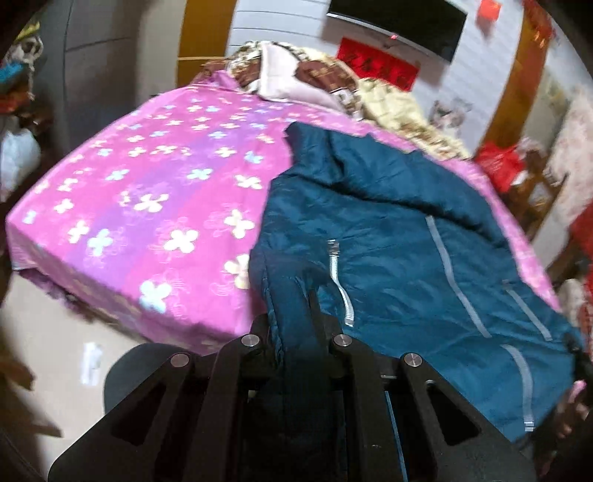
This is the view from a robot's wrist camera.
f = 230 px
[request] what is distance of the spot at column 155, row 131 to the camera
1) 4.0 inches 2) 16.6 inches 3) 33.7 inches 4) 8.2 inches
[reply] 2
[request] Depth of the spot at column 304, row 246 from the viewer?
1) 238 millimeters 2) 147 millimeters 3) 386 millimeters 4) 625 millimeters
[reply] 1
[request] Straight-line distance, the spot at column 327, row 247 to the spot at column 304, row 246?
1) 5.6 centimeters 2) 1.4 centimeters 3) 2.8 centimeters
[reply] 3
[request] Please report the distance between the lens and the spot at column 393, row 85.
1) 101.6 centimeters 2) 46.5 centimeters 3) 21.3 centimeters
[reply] 1
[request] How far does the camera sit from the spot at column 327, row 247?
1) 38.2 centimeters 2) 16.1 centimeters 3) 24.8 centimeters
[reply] 3
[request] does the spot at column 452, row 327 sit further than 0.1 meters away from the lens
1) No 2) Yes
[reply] 2
